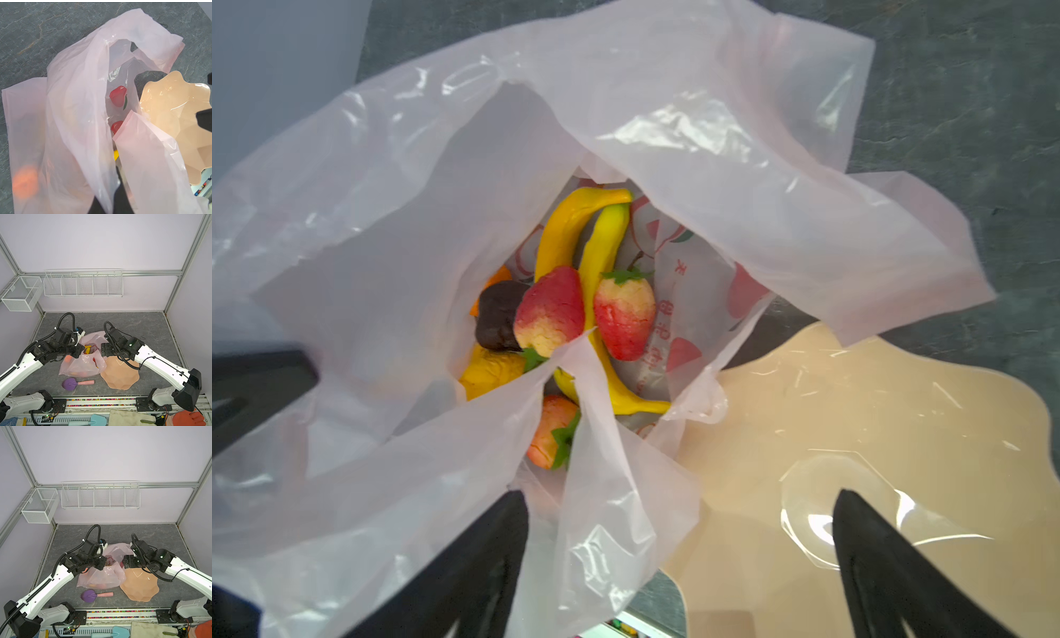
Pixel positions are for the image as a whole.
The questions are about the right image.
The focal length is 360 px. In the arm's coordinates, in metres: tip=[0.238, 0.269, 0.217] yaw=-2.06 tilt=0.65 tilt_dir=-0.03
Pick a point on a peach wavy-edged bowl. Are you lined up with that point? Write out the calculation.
Peach wavy-edged bowl: at (935, 442)
Going straight down, the gripper lands at: (757, 401)
Error right in the picture ≈ 0.115 m
Error up in the picture ≈ -0.017 m
Picture right, in the arm's axes = (cos(yaw), sin(yaw)) = (cos(-2.06), sin(-2.06)) = (-0.470, -0.883)
Picture up, in the arm's axes = (-sin(yaw), cos(yaw)) = (0.883, -0.470)
Move = error right · picture right + error up · picture up = 0.115 · (-0.470, -0.883) + (-0.017) · (0.883, -0.470) = (-0.069, -0.094) m
Target = tip + move = (0.238, 0.269) + (-0.069, -0.094) = (0.169, 0.175) m
Length of the move = √((-0.069)² + (-0.094)²) = 0.117 m
Lined up (within 0.02 m)? 0.117 ≥ 0.02, so no
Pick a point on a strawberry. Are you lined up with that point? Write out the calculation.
Strawberry: at (550, 431)
Going straight down, the gripper lands at: (757, 401)
Error right in the picture ≈ -0.157 m
Error up in the picture ≈ -0.021 m
Picture right, in the arm's axes = (cos(yaw), sin(yaw)) = (cos(-2.06), sin(-2.06)) = (-0.470, -0.883)
Picture up, in the arm's axes = (-sin(yaw), cos(yaw)) = (0.883, -0.470)
Move = error right · picture right + error up · picture up = -0.157 · (-0.470, -0.883) + (-0.021) · (0.883, -0.470) = (0.055, 0.149) m
Target = tip + move = (0.238, 0.269) + (0.055, 0.149) = (0.293, 0.418) m
Length of the move = √(0.055² + 0.149²) = 0.159 m
Lined up (within 0.02 m)? 0.159 ≥ 0.02, so no
